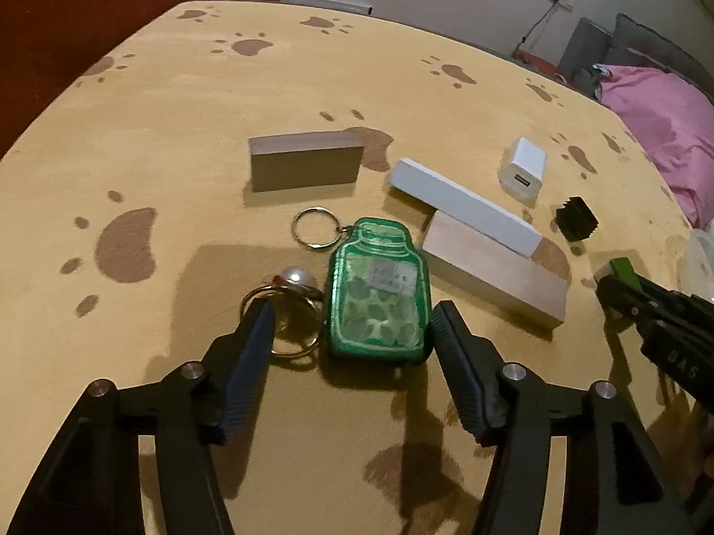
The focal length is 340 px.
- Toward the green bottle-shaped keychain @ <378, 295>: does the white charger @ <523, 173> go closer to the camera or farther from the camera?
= closer
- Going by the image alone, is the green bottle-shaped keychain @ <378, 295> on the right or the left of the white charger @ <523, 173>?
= left
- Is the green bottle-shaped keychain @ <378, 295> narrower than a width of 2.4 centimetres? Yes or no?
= no
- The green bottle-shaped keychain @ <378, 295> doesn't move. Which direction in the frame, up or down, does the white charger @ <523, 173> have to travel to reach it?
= down
